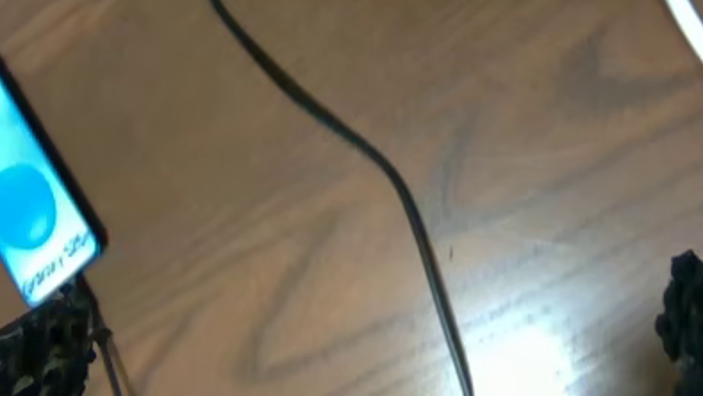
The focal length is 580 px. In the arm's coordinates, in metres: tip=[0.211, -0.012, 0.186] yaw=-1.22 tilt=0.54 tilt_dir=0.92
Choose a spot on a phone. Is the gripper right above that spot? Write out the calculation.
Phone: pixel (9, 172)
Where the gripper would land: (479, 198)
Gap right in the image ≈ -0.294 m
Gap up in the image ≈ 0.006 m
Image right, in the arm's axes = (cos(yaw), sin(yaw)) = (cos(-1.22), sin(-1.22)) = (0.344, -0.939)
Image up, in the arm's axes = (-sin(yaw), cos(yaw)) = (0.939, 0.344)
Move = gap right × image right + gap up × image up = -0.294 × (0.344, -0.939) + 0.006 × (0.939, 0.344) = (-0.096, 0.278) m
Goal = tip + move = (0.211, -0.012) + (-0.096, 0.278) = (0.115, 0.266) m
Distance to move = √((-0.096)² + 0.278²) = 0.294 m
Lined up (within 0.02 m)? 0.294 ≥ 0.02, so no
